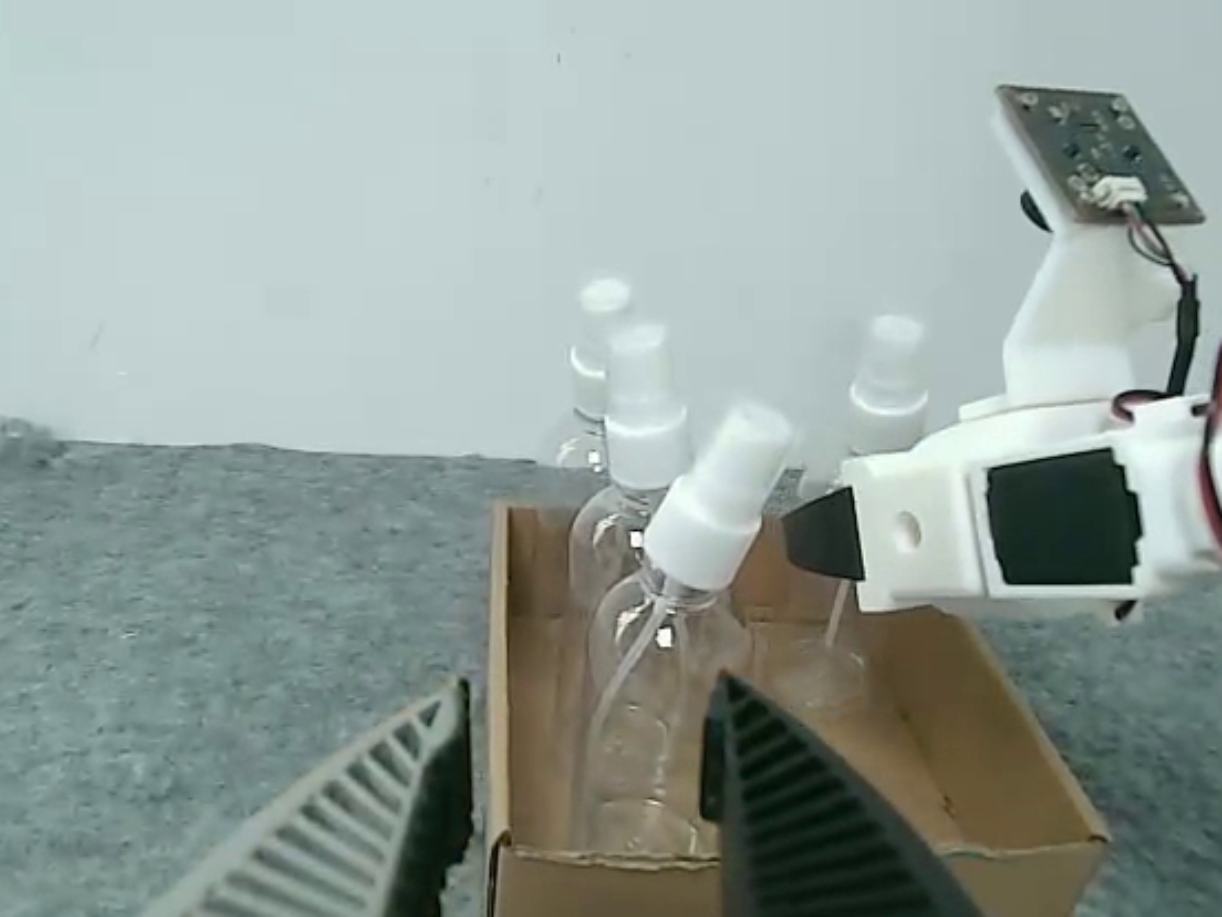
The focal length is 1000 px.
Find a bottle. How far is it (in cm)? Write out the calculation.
Position in the image: (649, 437)
Edge pixels: (610, 587), (666, 331)
Size in the image = √((666 - 610)² + (587 - 331)²) = 262 px
Actual size ≈ 7.1 cm
Depth = focal length · actual size / size in the image = 1000 · 7.1 / 262 = 27.1 cm
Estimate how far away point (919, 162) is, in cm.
44.9
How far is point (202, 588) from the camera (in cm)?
41.3
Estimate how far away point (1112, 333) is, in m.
0.232
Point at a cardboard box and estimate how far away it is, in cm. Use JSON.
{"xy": [948, 740], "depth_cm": 33.9}
